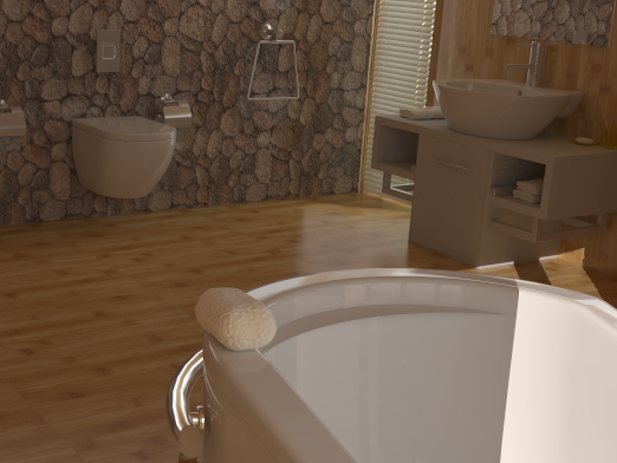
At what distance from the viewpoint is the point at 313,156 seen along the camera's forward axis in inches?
233

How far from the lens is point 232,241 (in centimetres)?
496

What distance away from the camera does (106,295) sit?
405cm

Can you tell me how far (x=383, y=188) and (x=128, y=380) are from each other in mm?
2367

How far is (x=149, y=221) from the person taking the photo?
5216 mm

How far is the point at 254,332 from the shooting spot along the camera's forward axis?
1659mm

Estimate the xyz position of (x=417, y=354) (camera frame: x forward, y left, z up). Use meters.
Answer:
(2.17, -0.22, -0.25)

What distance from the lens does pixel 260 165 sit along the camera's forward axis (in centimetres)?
572

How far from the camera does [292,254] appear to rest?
481 cm

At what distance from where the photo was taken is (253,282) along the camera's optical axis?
4352mm

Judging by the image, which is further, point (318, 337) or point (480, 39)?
point (480, 39)

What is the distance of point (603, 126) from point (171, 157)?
1.92 meters

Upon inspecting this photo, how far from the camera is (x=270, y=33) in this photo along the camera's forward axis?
5475 millimetres

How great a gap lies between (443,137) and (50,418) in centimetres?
257

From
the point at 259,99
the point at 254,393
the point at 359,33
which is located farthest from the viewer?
the point at 359,33

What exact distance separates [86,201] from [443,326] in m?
3.30

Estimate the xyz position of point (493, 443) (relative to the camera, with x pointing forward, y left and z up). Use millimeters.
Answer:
(2178, -373, -432)

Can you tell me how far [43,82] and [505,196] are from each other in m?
2.18

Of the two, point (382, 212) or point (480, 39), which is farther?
point (382, 212)

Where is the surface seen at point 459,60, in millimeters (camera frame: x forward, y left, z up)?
(5478, -759, 869)

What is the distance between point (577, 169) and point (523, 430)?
2.53 meters

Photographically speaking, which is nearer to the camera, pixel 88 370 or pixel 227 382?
pixel 227 382

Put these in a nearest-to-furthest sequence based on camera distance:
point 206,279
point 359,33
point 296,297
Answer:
1. point 296,297
2. point 206,279
3. point 359,33
